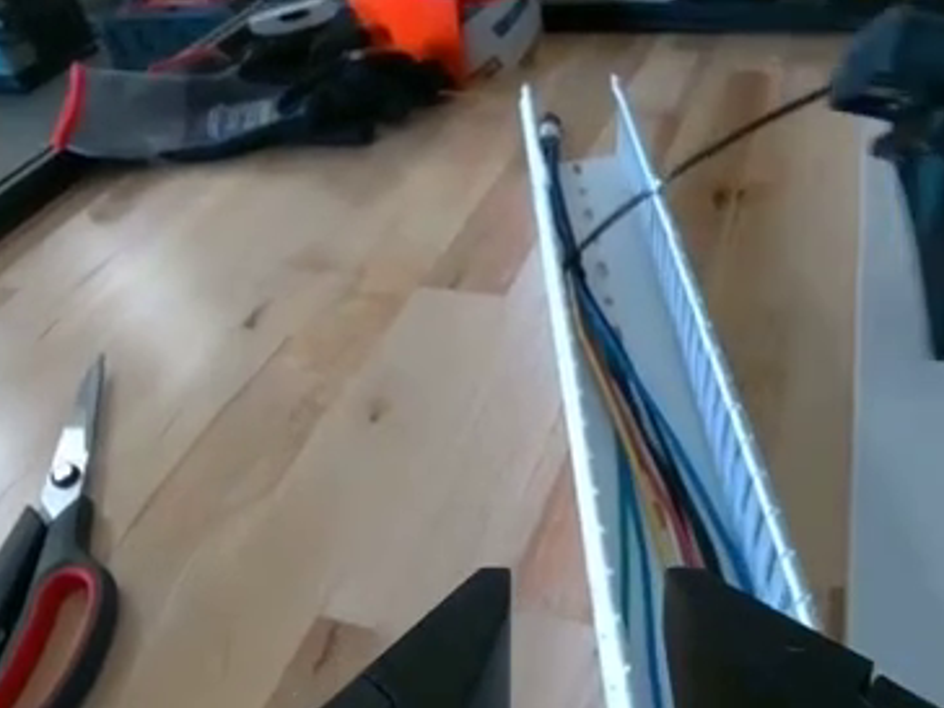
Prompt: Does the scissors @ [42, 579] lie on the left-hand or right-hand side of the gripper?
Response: To line up with the scissors @ [42, 579], the gripper must shift left.

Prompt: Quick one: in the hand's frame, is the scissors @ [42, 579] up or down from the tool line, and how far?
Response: The gripper's vertical error to the scissors @ [42, 579], expressed in its own frame, is 3.2 in down.

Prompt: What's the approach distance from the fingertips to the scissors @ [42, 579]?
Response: Measured along the approach axis, the fingertips are short of the scissors @ [42, 579] by 6.2 in.

